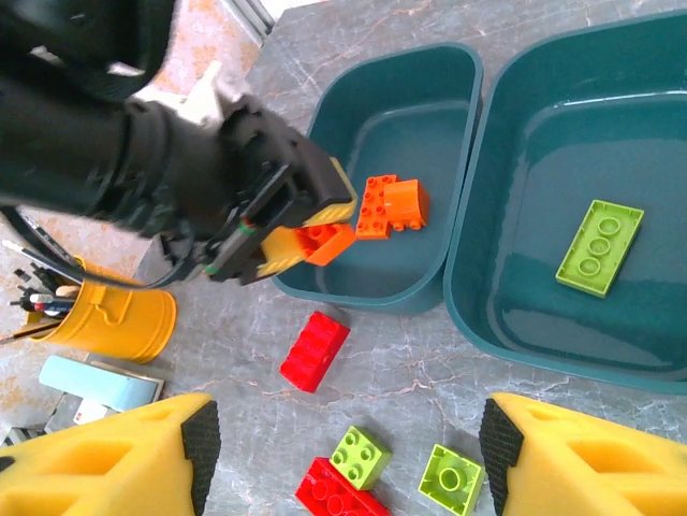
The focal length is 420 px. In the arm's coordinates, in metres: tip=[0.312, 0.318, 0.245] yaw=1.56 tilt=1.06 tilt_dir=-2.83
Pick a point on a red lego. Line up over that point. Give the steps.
Red lego: pixel (315, 349)
Spot straight below the gripper: (529, 464)
Gap right in the image: about -0.151 m
Gap up in the image: about 0.092 m
Image right, in the arm's axes = (cos(yaw), sin(yaw)) = (cos(1.56), sin(1.56)) = (0.011, 1.000)
Image up, in the arm's axes = (-sin(yaw), cos(yaw)) = (-1.000, 0.011)
Move = gap right * image right + gap up * image up = -0.151 * (0.011, 1.000) + 0.092 * (-1.000, 0.011) = (-0.094, -0.150) m
Target = tip + move = (0.312, 0.318) + (-0.094, -0.150) = (0.218, 0.168) m
Length of the move = sqrt((-0.094)^2 + (-0.150)^2) = 0.177 m
Lined up before moving (within 0.02 m)? 0.177 >= 0.02, so no
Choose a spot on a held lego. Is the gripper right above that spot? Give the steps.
Held lego: pixel (327, 242)
Spot straight below the gripper: (529, 464)
Gap right in the image: about -0.080 m
Gap up in the image: about 0.129 m
Image right, in the arm's axes = (cos(yaw), sin(yaw)) = (cos(1.56), sin(1.56)) = (0.011, 1.000)
Image up, in the arm's axes = (-sin(yaw), cos(yaw)) = (-1.000, 0.011)
Move = gap right * image right + gap up * image up = -0.080 * (0.011, 1.000) + 0.129 * (-1.000, 0.011) = (-0.130, -0.079) m
Target = tip + move = (0.312, 0.318) + (-0.130, -0.079) = (0.182, 0.239) m
Length of the move = sqrt((-0.130)^2 + (-0.079)^2) = 0.152 m
Lined up (within 0.02 m)? 0.152 >= 0.02, so no
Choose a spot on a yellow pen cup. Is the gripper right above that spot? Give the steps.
Yellow pen cup: pixel (113, 317)
Spot straight below the gripper: (529, 464)
Gap right in the image: about -0.362 m
Gap up in the image: about 0.143 m
Image right, in the arm's axes = (cos(yaw), sin(yaw)) = (cos(1.56), sin(1.56)) = (0.011, 1.000)
Image up, in the arm's axes = (-sin(yaw), cos(yaw)) = (-1.000, 0.011)
Move = gap right * image right + gap up * image up = -0.362 * (0.011, 1.000) + 0.143 * (-1.000, 0.011) = (-0.147, -0.360) m
Target = tip + move = (0.312, 0.318) + (-0.147, -0.360) = (0.165, -0.042) m
Length of the move = sqrt((-0.147)^2 + (-0.360)^2) = 0.389 m
Lined up (within 0.02 m)? 0.389 >= 0.02, so no
